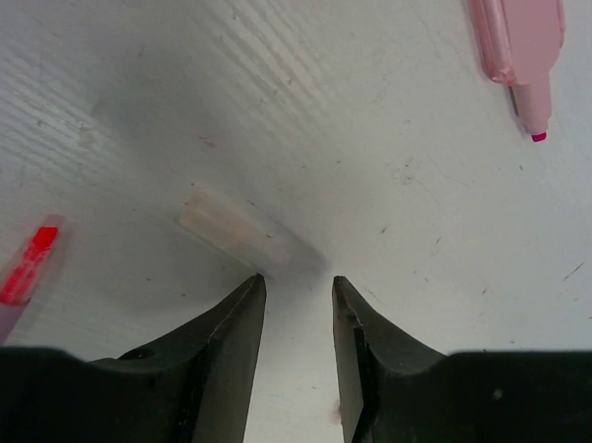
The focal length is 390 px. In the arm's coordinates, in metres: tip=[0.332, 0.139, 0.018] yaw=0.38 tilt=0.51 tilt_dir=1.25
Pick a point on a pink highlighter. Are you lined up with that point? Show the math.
Pink highlighter: pixel (519, 31)
Where the gripper would land: (293, 276)
Error right in the picture ≈ 0.073 m
Error up in the picture ≈ 0.087 m
Picture right, in the arm's axes = (cos(yaw), sin(yaw)) = (cos(0.38), sin(0.38)) = (0.929, 0.371)
Picture up, in the arm's axes = (-sin(yaw), cos(yaw)) = (-0.371, 0.929)
Move = error right × picture right + error up × picture up = 0.073 × (0.929, 0.371) + 0.087 × (-0.371, 0.929) = (0.036, 0.108) m
New position = tip + move = (0.332, 0.139) + (0.036, 0.108) = (0.368, 0.247) m
Distance to move = √(0.036² + 0.108²) = 0.114 m
Lined up (within 0.02 m)? 0.114 ≥ 0.02, so no
